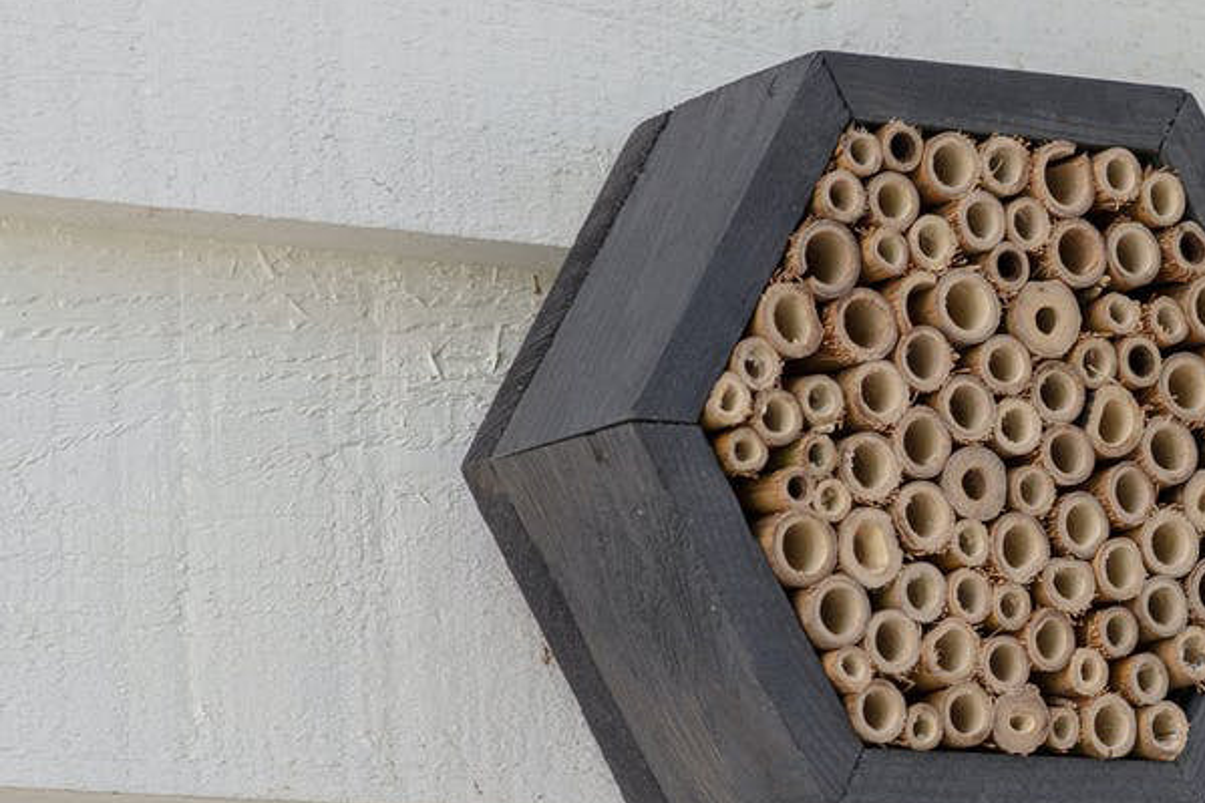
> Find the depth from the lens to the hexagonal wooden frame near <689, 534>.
38.6 inches
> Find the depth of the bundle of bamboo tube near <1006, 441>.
39.7 inches
